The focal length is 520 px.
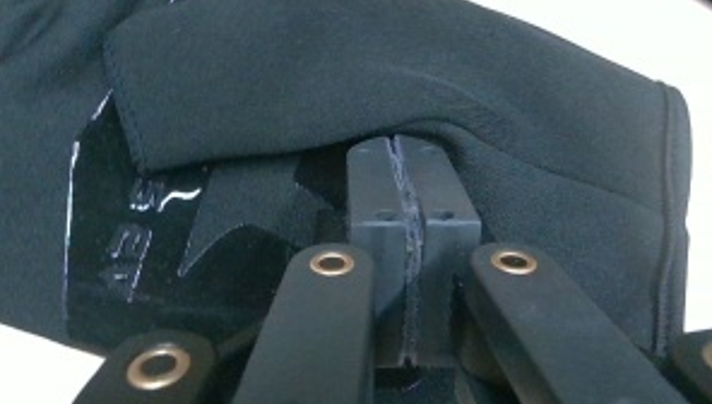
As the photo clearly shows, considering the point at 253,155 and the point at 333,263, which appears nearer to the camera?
the point at 333,263

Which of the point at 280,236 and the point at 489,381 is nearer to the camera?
the point at 489,381

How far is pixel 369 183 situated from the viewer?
9.1 cm

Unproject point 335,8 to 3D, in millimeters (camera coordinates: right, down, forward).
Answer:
(-4, -42, 113)

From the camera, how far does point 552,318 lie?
0.062 meters

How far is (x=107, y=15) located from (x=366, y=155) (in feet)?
0.208

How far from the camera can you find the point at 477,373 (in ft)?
0.262

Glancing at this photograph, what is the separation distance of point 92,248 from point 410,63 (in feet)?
0.246

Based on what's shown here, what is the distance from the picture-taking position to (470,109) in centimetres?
10.9

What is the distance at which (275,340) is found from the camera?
0.061 metres

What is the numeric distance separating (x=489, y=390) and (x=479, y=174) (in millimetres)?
44

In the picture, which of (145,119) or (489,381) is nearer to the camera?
(489,381)

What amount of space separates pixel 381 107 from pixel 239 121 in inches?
1.13

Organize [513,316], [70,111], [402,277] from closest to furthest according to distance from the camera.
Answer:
[513,316] < [402,277] < [70,111]

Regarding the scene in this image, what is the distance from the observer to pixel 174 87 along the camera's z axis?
0.346 feet

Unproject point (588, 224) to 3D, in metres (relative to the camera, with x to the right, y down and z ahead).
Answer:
(0.049, 0.005, 0.110)

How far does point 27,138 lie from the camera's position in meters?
0.101

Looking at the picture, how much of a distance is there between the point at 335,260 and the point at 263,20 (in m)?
0.059

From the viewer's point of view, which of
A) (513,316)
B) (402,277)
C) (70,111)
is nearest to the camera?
(513,316)

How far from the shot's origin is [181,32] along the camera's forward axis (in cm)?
10.8

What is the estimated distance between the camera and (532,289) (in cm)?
6.7

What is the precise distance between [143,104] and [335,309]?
0.214 feet

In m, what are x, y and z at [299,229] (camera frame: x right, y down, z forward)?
(-0.011, 0.006, 0.105)
